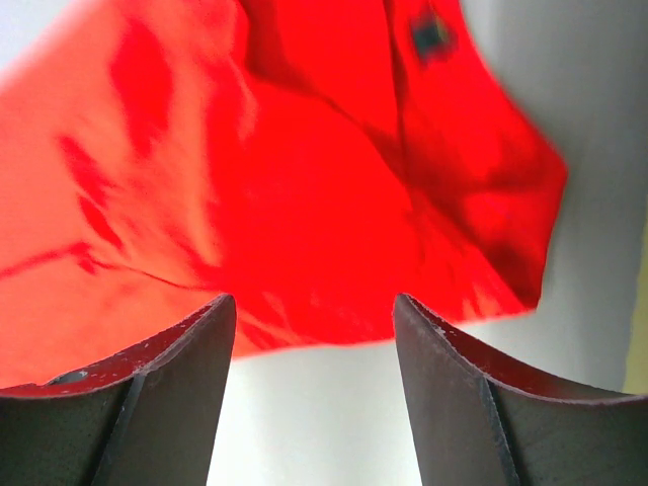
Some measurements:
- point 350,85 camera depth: 190 millimeters
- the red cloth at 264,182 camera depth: 210 millimeters
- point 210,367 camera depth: 111 millimeters
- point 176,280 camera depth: 249 millimeters
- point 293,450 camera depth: 256 millimeters
